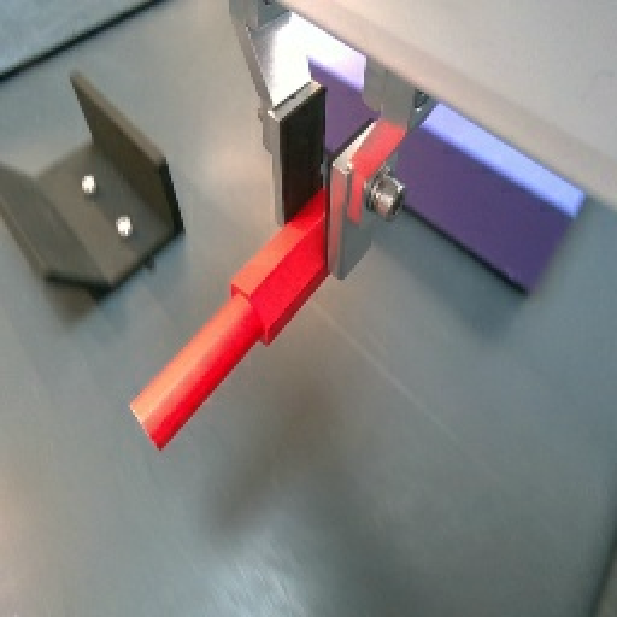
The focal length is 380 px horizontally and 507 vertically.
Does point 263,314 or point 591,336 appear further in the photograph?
point 591,336

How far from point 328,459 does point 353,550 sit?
34 mm

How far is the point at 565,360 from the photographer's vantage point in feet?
0.710

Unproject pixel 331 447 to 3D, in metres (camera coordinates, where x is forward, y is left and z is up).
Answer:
(0.195, -0.015, -0.054)

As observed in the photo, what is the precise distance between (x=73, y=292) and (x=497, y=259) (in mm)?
275

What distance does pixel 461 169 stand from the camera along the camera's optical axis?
22.7cm

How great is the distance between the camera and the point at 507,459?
191 mm

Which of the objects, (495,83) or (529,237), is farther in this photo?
(529,237)

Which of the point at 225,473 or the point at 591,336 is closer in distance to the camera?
the point at 225,473

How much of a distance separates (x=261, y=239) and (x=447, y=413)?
0.146m

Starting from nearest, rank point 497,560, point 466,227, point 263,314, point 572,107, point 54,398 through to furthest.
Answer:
point 572,107 < point 263,314 < point 497,560 < point 54,398 < point 466,227

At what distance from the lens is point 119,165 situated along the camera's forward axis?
283 mm

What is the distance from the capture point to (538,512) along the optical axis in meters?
0.179

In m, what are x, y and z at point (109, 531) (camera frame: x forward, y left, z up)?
(0.178, 0.092, -0.080)

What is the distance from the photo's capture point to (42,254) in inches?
8.30

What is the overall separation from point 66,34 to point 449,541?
19.14 inches

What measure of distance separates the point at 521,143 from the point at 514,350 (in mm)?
186

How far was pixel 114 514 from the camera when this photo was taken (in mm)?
181

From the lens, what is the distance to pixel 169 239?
0.262m

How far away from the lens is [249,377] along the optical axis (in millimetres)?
215

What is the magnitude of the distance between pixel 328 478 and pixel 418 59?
155 millimetres

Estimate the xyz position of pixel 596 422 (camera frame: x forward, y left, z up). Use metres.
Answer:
(0.199, -0.158, -0.046)

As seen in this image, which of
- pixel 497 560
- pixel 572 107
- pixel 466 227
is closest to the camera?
pixel 572 107
